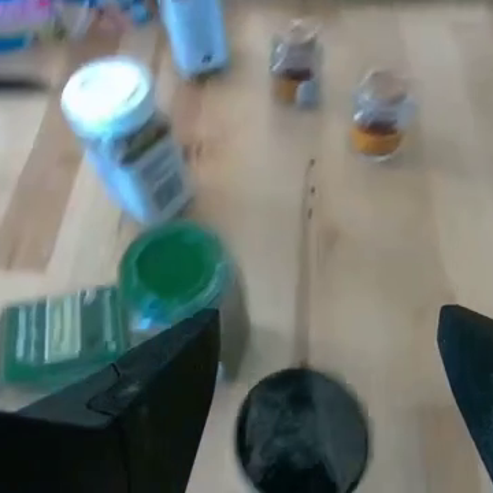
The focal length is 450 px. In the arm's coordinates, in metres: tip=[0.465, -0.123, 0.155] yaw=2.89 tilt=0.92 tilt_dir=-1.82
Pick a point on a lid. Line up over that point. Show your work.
Lid: at (301, 432)
Spot straight below the gripper: (315, 380)
Gap right in the image ≈ -0.005 m
Gap up in the image ≈ -0.016 m
Image right, in the arm's axes = (cos(yaw), sin(yaw)) = (cos(2.89), sin(2.89)) = (-0.969, 0.249)
Image up, in the arm's axes = (-sin(yaw), cos(yaw)) = (-0.249, -0.969)
Move = gap right * image right + gap up * image up = -0.005 * (-0.969, 0.249) + (-0.016) * (-0.249, -0.969) = (0.009, 0.014) m
Goal = tip + move = (0.465, -0.123) + (0.009, 0.014) = (0.474, -0.109) m
Distance to move = sqrt(0.009^2 + 0.014^2) = 0.017 m
Lined up to begin with (within 0.02 m)? 0.017 < 0.02, so yes
